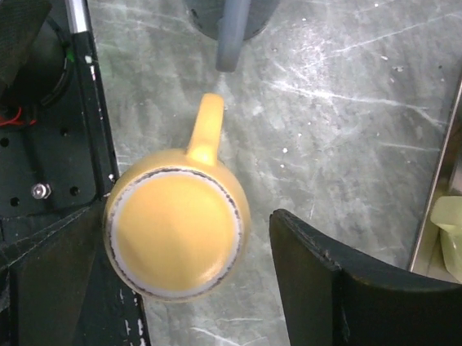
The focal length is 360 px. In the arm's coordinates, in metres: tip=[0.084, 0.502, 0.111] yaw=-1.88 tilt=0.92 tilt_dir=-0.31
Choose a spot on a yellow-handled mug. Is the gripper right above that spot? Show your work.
Yellow-handled mug: pixel (177, 219)
Spot straight below the gripper: (183, 216)
Offset right in the picture ≈ -0.003 m
Offset up in the picture ≈ -0.001 m
Picture right, in the arm's axes = (cos(yaw), sin(yaw)) = (cos(-1.88), sin(-1.88)) = (-0.304, -0.953)
Picture up, in the arm's axes = (-sin(yaw), cos(yaw)) = (0.953, -0.304)
Move = offset right × picture right + offset up × picture up = -0.003 × (-0.304, -0.953) + (-0.001) × (0.953, -0.304) = (0.000, 0.003) m
Goal = tip + move = (0.084, 0.502) + (0.000, 0.003) = (0.084, 0.505) m
Length of the move = √(0.000² + 0.003²) = 0.003 m
Lined up (within 0.02 m)? 0.003 < 0.02, so yes
